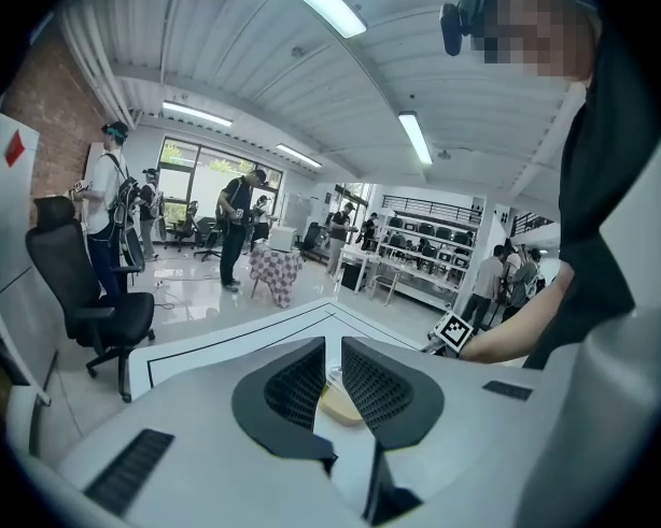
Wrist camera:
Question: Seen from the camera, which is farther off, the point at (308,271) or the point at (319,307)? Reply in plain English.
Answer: The point at (308,271), by depth.

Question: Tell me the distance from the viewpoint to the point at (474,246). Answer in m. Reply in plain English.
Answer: I'd estimate 2.82 metres.

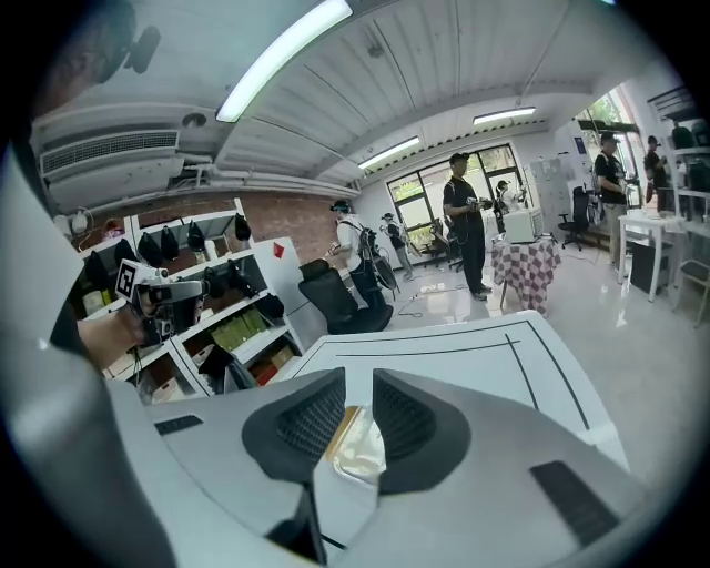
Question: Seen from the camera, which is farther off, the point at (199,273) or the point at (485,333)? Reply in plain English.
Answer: The point at (199,273), by depth.

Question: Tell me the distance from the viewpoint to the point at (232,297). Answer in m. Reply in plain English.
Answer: I'd estimate 1.80 metres.

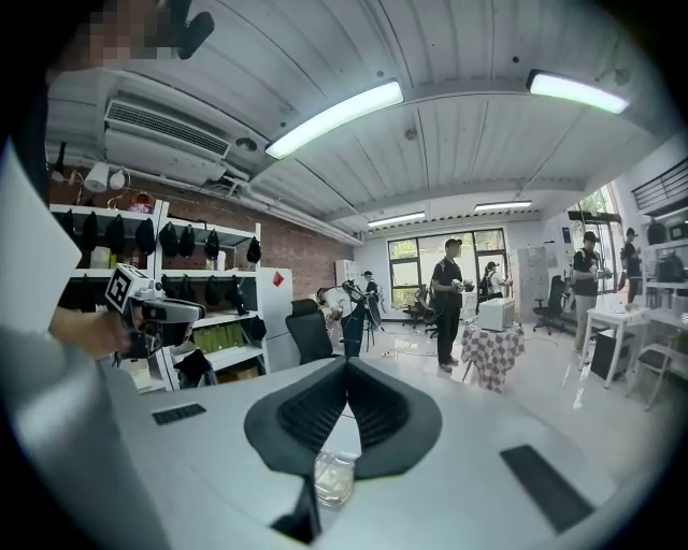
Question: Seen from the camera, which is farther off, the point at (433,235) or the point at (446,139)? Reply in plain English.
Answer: The point at (433,235), by depth.

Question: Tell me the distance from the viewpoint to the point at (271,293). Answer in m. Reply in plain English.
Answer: I'd estimate 1.93 metres.

